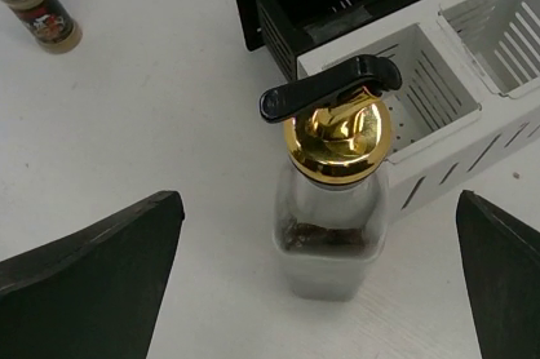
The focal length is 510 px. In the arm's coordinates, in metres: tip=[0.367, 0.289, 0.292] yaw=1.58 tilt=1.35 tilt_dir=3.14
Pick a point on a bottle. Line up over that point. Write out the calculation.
Bottle: at (333, 220)
Where the gripper would land: (319, 326)
Offset right in the image ≈ 0.006 m
Offset up in the image ≈ 0.017 m
Image right, in the arm's axes = (cos(yaw), sin(yaw)) = (cos(1.58), sin(1.58)) = (-0.009, 1.000)
Image up, in the arm's axes = (-sin(yaw), cos(yaw)) = (-1.000, -0.009)
Move = offset right * image right + offset up * image up = 0.006 * (-0.009, 1.000) + 0.017 * (-1.000, -0.009) = (-0.017, 0.006) m
Goal = tip + move = (0.367, 0.289) + (-0.017, 0.006) = (0.350, 0.295) m
Length of the move = sqrt((-0.017)^2 + 0.006^2) = 0.018 m
Lined up before moving (within 0.02 m)? 0.018 < 0.02, so yes
